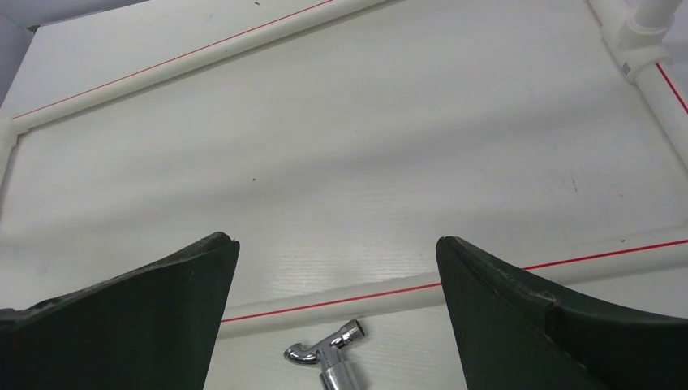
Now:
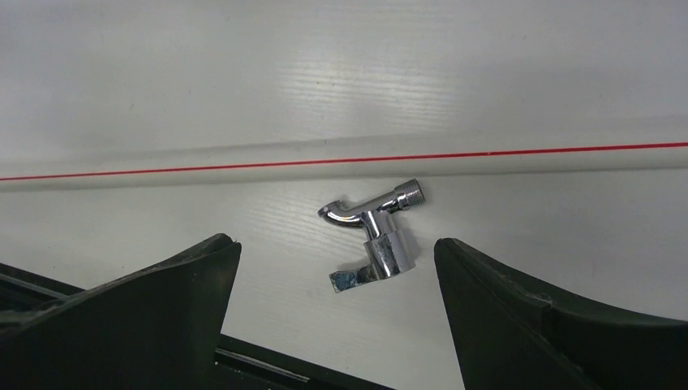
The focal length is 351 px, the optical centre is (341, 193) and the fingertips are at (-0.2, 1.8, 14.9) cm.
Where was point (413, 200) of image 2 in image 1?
[354, 335]
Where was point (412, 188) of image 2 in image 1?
[352, 325]
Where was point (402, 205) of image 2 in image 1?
[346, 341]
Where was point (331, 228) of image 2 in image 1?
[293, 367]
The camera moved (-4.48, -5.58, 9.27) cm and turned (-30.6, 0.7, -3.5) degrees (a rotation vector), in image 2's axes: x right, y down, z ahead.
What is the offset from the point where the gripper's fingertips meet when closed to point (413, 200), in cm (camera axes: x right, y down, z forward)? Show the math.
Same point in image 1: (354, 335)
Lens distortion: small
Without the rotation = (354, 335) rotated by (30.6, -0.7, 3.5) degrees = (346, 141)
Parallax in x = 346 - 413 = -67 px
Pixels from centre = 346 - 341 = 5 px
Depth = (focal length * move right - pixels from centre * move ahead) / parallax = (351 * (-4.48) - 5 * 9.27) / (-67) = (-1572.48 - 46.35) / (-67) = -1618.83 / (-67) = 24.2 cm
Right of the camera = (x - centre x) * depth / focal length = (413 - 341) * 24.2 / 351 = 5.0 cm
Down from the camera = (y - centre y) * depth / focal length = (200 - 193) * 24.2 / 351 = 0.5 cm
From the fingertips = (right, down, depth) - fingertips = (5.0, 0.5, 24.2) - (-0.2, 1.8, 14.9) = (5.2, -1.3, 9.3) cm
Between the fingers? no
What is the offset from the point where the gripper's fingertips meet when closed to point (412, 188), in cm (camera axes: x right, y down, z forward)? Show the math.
Same point in image 1: (352, 325)
Lens distortion: small
Without the rotation = (352, 325) rotated by (30.6, -0.7, 3.5) degrees = (345, 132)
Parallax in x = 345 - 412 = -67 px
Pixels from centre = 345 - 341 = 4 px
Depth = (focal length * move right - pixels from centre * move ahead) / parallax = (351 * (-4.48) - 4 * 9.27) / (-67) = (-1572.48 - 37.08) / (-67) = -1609.56 / (-67) = 24.0 cm
Right of the camera = (x - centre x) * depth / focal length = (412 - 341) * 24.0 / 351 = 4.9 cm
Down from the camera = (y - centre y) * depth / focal length = (188 - 193) * 24.0 / 351 = -0.3 cm
From the fingertips = (right, down, depth) - fingertips = (4.9, -0.3, 24.0) - (-0.2, 1.8, 14.9) = (5.1, -2.1, 9.1) cm
Between the fingers? no
